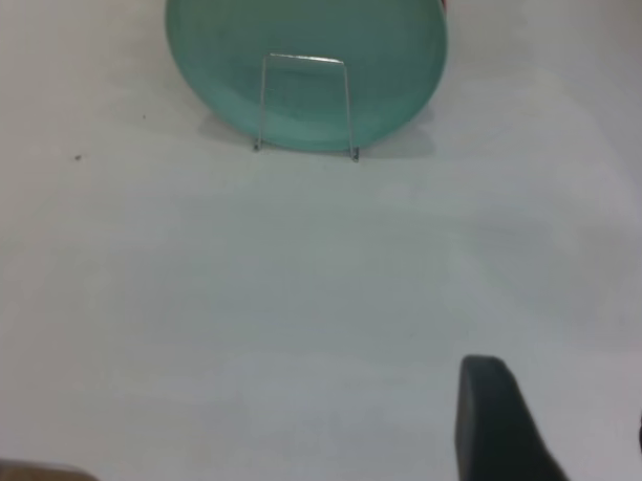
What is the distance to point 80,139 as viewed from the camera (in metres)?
0.539

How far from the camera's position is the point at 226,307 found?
0.462 m

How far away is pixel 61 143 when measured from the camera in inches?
21.13

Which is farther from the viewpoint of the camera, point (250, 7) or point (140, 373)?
point (250, 7)

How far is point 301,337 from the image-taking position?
451 mm

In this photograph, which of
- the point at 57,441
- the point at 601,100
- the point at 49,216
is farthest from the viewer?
the point at 601,100

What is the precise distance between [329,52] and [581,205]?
9.31 inches

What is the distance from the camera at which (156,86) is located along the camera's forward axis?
573 millimetres

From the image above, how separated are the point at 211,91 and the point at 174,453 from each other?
286 millimetres

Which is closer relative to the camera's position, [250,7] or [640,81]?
[250,7]

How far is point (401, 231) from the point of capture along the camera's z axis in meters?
0.501

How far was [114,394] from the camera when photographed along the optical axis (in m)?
0.427

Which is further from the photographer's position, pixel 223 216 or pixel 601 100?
pixel 601 100

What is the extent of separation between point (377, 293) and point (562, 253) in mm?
149

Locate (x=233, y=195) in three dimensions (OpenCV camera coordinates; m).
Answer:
(-0.071, -0.036, 0.514)

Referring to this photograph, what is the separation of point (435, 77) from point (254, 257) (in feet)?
0.631

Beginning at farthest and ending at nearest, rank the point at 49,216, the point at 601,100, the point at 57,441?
the point at 601,100 > the point at 49,216 > the point at 57,441

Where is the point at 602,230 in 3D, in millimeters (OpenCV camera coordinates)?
(221, -8, 506)

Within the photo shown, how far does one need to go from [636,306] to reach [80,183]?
436mm

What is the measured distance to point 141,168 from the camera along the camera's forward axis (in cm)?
52.6

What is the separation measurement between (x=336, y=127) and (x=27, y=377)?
299 millimetres

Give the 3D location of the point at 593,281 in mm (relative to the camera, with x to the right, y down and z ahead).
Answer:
(204, 31, 482)

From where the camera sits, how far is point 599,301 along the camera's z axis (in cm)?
47.3
